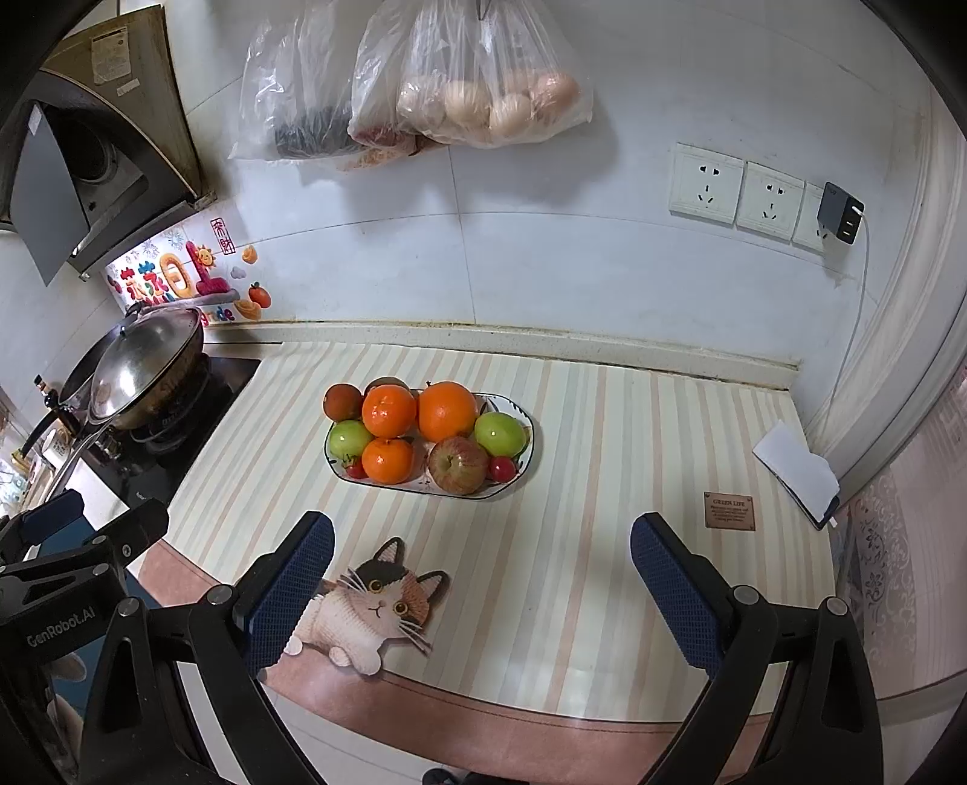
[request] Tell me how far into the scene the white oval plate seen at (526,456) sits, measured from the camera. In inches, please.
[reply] 16.9 in
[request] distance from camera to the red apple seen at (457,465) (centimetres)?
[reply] 38.4 cm
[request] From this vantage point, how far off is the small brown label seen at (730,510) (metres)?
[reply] 0.371 m
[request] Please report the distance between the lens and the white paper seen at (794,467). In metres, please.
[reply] 0.373 m
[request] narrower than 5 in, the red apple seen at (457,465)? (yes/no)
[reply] yes
